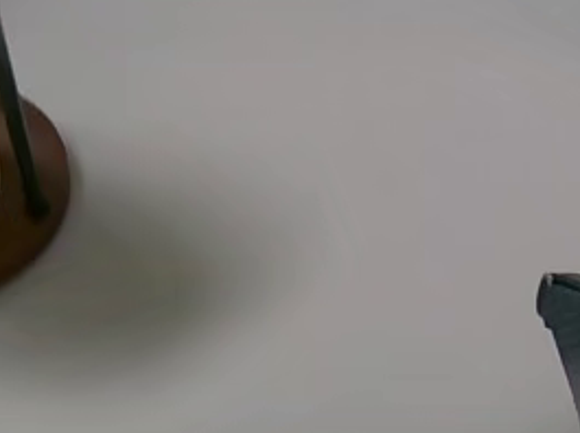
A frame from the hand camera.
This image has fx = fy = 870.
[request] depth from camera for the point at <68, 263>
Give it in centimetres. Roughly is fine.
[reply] It's roughly 30 centimetres from the lens.
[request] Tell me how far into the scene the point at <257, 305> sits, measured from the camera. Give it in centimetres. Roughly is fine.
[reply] Close to 30 centimetres.
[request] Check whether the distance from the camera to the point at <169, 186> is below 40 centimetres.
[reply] yep
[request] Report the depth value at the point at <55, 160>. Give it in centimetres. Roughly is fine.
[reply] Around 32 centimetres.
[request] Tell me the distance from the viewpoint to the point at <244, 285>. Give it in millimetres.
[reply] It's roughly 307 millimetres from the lens.
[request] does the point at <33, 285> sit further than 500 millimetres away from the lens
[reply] nope
